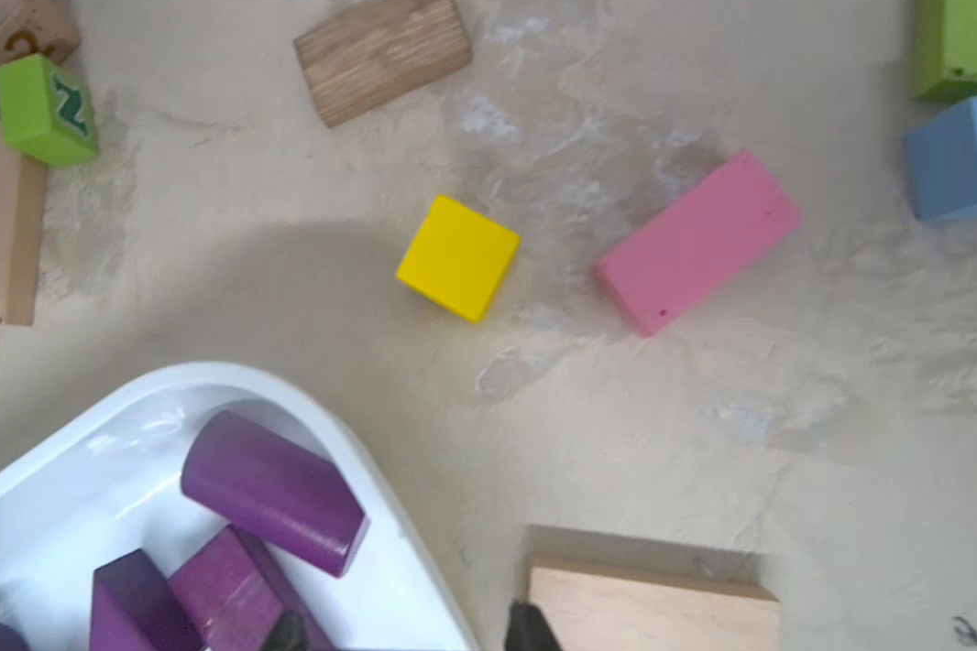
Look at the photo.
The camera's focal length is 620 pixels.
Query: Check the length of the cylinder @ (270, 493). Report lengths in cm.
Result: It measures roughly 6.2 cm.
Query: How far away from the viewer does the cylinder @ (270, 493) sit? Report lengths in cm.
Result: Around 20.1 cm.
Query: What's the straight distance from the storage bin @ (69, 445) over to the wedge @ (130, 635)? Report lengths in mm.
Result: Just about 68 mm.
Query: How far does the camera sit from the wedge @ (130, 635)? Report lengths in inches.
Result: The depth is 8.0 in.
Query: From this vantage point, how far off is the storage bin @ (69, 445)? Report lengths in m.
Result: 0.178 m, roughly.
